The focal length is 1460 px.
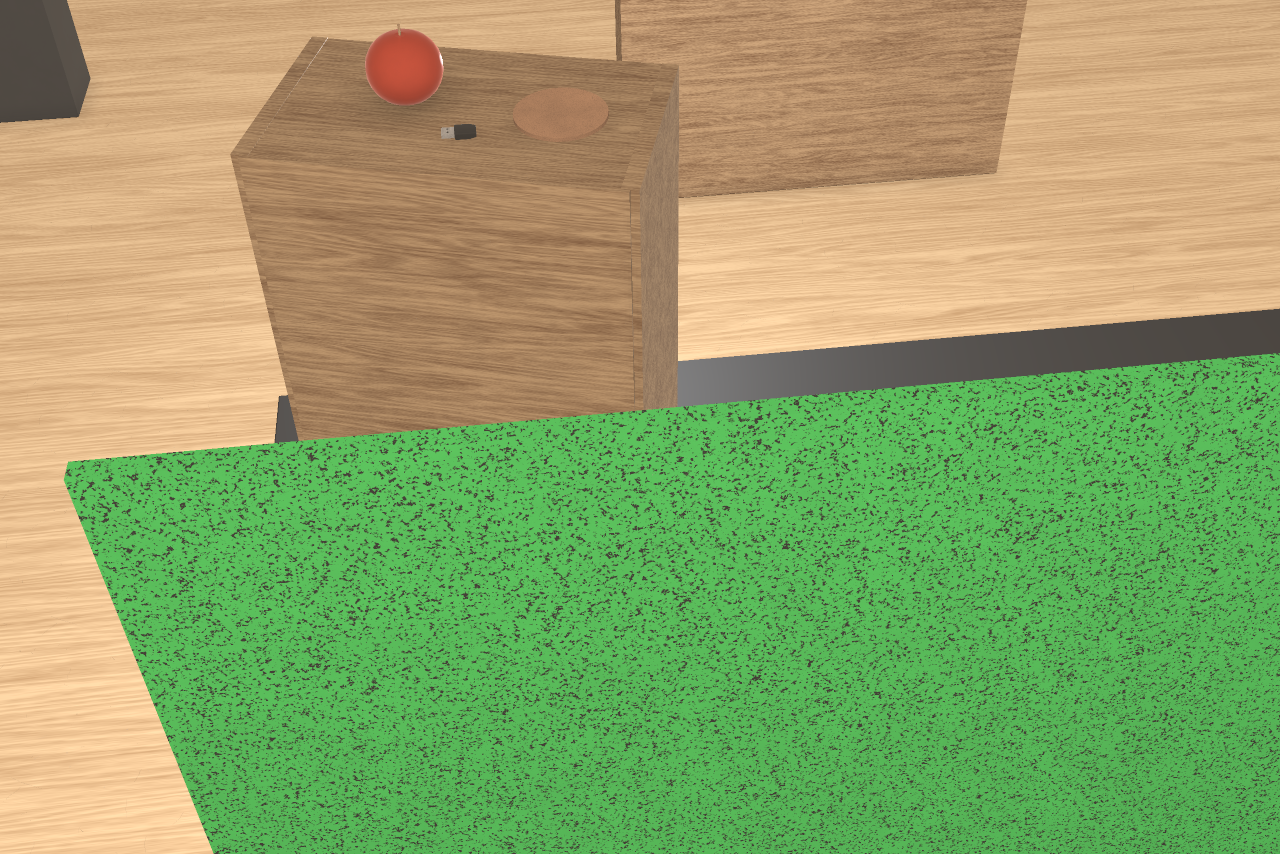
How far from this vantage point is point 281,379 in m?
3.01

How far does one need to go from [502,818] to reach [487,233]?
597 millimetres

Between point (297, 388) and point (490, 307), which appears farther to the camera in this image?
point (297, 388)

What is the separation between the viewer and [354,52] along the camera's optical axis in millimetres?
1443

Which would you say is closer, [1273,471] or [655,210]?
[1273,471]

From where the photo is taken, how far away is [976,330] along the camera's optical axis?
3.10m

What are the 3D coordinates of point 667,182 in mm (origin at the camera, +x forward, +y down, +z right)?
(1426, -238, 27)

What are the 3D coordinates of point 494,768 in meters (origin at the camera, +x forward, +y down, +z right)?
(1.426, 0.333, -0.142)

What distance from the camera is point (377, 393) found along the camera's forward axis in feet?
4.85

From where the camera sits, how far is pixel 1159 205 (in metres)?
3.42

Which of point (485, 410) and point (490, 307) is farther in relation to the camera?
point (485, 410)

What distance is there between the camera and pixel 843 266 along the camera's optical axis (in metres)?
3.27

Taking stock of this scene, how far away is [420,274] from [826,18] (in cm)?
206.8

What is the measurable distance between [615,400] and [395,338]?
0.729 feet

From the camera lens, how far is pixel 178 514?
3.754 feet

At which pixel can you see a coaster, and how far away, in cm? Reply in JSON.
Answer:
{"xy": [560, 114], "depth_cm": 134.5}

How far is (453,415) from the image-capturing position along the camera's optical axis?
1481 millimetres

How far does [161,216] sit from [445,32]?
3.450 ft
